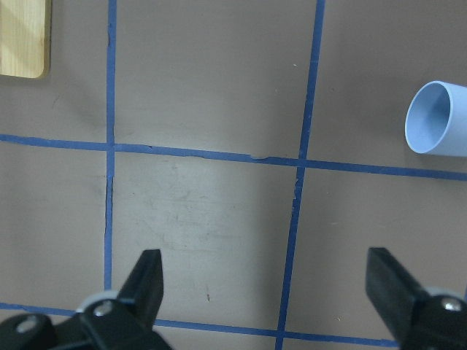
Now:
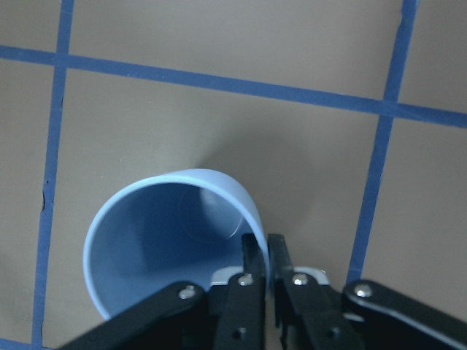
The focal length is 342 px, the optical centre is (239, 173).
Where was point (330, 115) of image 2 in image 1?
out of view
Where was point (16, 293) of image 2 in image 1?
[93, 107]
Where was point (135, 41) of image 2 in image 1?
out of view
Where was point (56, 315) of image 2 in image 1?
[122, 119]
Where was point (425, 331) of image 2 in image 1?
on the gripper
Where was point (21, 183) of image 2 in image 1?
[92, 27]
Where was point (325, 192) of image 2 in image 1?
[293, 12]
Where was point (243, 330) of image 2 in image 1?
on the gripper
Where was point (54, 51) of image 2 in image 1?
out of view
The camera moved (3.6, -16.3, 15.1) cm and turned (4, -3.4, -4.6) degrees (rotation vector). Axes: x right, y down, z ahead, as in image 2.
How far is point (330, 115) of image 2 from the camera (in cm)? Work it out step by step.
Match in image 1: out of view, so can't triangulate
Depth by eye ≈ 23.6 cm
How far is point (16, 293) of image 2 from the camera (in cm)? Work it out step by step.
Match in image 1: (93, 107)
Lens distortion: small
With the camera's turn undone = (93, 107) rotated by (-4, 3.4, 4.6) degrees = (123, 122)
Disparity in y = 122 - 293 = -171 px
Pixels from centre = 122 - 173 = -51 px
Depth = (focal length * move down - pixels from centre * move ahead) / disparity = (342 * (-16.3) - (-51) * 15.1) / (-171) = (-5574.6 - (-770.1)) / (-171) = -4804.5 / (-171) = 28.1 cm
